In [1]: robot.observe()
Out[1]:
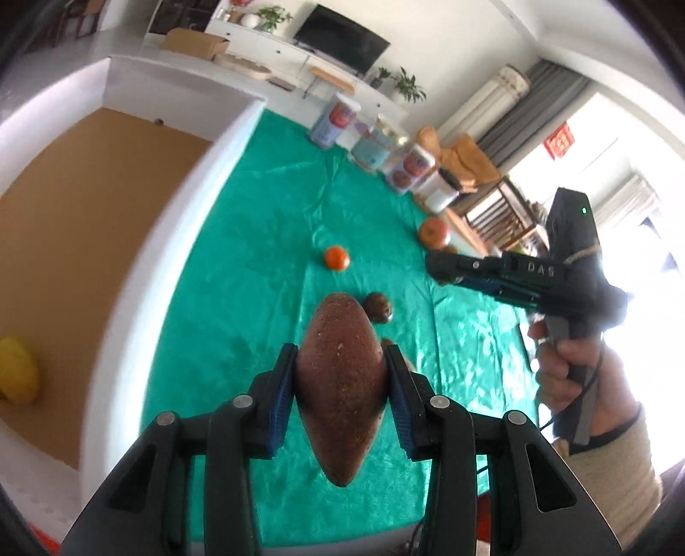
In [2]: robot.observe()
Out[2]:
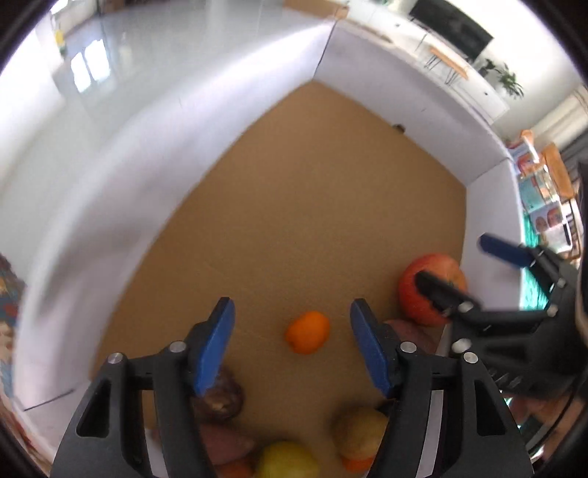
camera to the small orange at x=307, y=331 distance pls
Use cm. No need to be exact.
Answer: 15 cm
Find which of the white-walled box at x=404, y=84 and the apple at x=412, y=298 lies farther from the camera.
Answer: the white-walled box
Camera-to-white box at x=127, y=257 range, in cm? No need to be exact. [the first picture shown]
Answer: 19 cm
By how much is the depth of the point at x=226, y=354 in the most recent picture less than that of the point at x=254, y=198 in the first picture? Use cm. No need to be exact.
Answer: 19 cm
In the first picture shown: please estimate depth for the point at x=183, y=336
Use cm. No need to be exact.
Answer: 20 cm
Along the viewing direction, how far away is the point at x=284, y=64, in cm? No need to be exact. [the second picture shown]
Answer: 18 cm
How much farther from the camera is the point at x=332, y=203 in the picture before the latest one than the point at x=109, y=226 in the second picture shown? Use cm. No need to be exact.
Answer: 32 cm
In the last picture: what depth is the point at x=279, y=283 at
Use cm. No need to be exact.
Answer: 17 cm
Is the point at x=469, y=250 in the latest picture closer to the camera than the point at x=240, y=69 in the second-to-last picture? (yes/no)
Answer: yes
